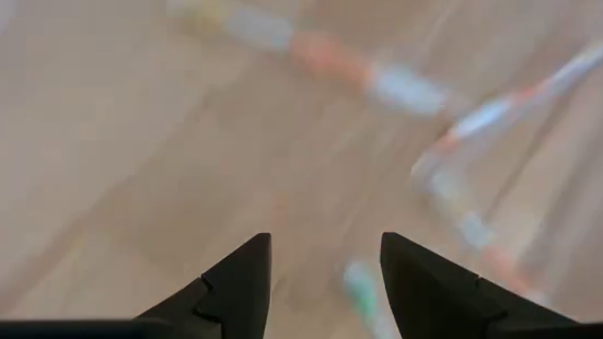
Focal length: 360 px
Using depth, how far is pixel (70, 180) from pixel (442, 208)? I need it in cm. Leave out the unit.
20.6
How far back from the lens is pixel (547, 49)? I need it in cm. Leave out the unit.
26.6
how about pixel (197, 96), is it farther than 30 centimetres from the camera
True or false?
False
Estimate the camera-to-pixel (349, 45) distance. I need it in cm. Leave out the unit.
20.6
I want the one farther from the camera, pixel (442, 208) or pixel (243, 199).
pixel (442, 208)
